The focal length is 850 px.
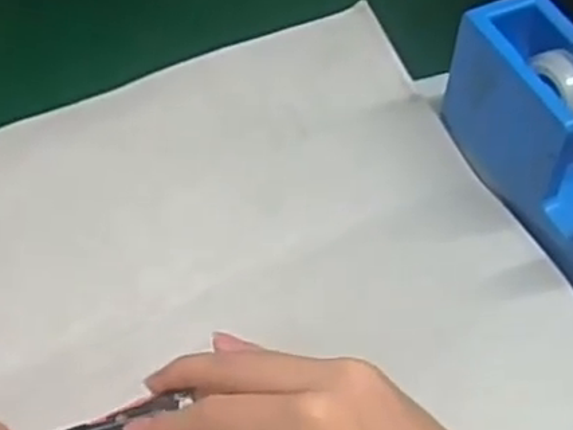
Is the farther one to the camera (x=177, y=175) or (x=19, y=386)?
(x=177, y=175)

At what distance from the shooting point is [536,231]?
1.318ft

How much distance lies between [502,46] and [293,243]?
13.6cm

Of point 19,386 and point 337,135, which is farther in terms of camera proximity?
point 337,135

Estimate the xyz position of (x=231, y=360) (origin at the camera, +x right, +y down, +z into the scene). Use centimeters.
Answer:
(-1.9, 5.3, 30.6)

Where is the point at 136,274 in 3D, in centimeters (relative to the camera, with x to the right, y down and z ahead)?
(-7.0, 2.9, 41.2)

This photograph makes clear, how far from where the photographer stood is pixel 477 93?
1.365 ft

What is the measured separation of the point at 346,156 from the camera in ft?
1.45

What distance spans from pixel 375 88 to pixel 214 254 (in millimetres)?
132

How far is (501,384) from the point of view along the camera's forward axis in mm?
350

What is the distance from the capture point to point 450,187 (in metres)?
0.43

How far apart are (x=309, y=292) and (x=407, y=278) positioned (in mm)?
47

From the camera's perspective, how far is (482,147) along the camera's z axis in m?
0.43

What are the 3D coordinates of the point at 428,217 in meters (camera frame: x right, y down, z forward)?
(0.072, 0.001, 0.418)

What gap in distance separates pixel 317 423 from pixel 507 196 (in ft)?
0.65

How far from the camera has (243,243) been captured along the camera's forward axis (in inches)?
16.42

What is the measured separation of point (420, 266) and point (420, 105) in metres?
0.11

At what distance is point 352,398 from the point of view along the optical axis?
27.2cm

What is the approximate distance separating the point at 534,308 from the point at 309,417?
0.488ft

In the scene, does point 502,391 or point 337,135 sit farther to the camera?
point 337,135

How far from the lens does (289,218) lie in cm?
42.5
